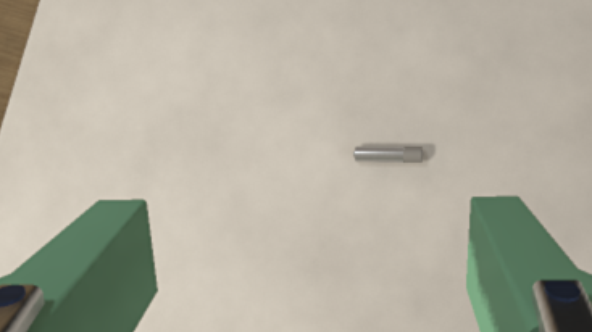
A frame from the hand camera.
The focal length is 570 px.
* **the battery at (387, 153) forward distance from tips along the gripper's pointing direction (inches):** 9.6
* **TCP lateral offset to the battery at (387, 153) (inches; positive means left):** -1.1
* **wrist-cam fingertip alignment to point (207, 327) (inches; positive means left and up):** (3.6, -7.4)
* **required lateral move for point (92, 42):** left
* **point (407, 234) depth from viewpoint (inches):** 14.7
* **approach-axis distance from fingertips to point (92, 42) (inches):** 12.4
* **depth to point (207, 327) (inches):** 15.2
